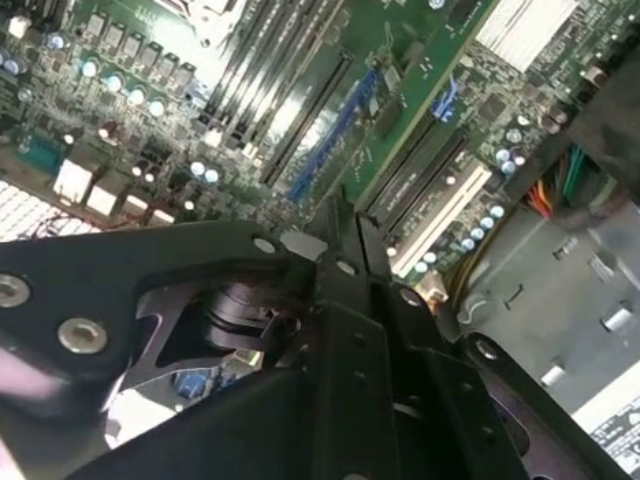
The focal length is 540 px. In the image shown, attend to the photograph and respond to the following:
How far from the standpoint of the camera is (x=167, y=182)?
0.336 m

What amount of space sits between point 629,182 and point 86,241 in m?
0.224

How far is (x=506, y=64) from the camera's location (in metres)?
0.299

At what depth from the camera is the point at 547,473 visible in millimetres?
101

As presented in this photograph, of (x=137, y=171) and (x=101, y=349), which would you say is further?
(x=137, y=171)

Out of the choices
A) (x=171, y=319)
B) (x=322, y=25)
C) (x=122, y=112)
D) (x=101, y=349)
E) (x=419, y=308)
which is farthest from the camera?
(x=122, y=112)

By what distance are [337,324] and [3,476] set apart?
0.179ft

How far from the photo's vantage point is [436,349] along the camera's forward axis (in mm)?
113

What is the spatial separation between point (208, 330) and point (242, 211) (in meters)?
0.242

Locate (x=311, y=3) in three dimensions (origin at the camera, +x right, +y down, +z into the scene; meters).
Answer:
(-0.005, -0.122, 0.284)

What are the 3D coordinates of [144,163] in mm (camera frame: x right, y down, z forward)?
(-106, -46, 327)

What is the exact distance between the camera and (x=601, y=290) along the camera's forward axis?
248 mm

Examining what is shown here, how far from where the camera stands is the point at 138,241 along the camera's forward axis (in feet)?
0.313

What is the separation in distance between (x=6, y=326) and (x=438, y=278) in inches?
12.38

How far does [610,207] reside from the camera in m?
0.262

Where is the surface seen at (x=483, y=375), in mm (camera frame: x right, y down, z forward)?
(35, 29, 115)

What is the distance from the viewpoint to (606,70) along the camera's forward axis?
0.973ft

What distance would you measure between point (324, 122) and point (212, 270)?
22.9cm

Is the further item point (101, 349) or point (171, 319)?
point (171, 319)

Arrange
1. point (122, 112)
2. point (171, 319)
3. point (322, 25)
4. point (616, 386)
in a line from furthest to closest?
point (122, 112), point (322, 25), point (616, 386), point (171, 319)

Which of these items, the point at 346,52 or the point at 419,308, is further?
the point at 346,52

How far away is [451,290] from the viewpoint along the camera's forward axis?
353 mm

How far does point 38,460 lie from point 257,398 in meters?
0.030
